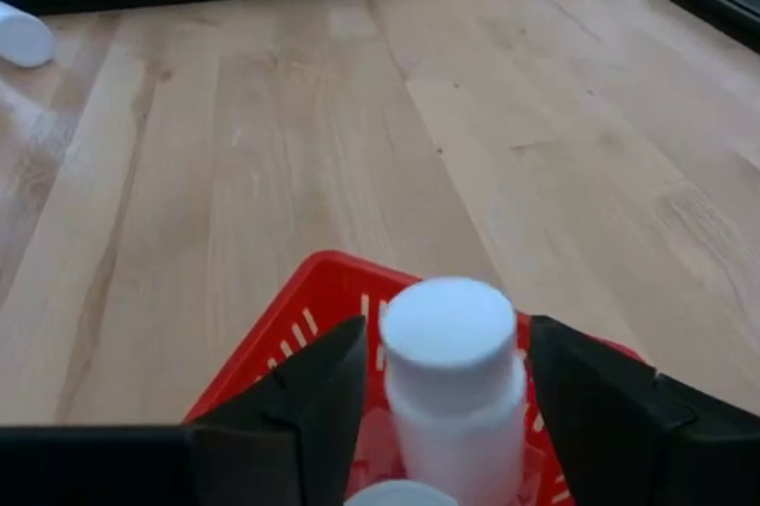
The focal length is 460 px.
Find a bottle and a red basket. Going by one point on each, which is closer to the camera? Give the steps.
Bottle: at (453, 377), depth ≈ 8.8 cm
Red basket: at (338, 287), depth ≈ 16.3 cm
Compare the depths: 8.8 < 16.3
Answer: bottle
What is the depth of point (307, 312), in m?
0.162
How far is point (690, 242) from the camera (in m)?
0.240
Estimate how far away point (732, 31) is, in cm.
40.5
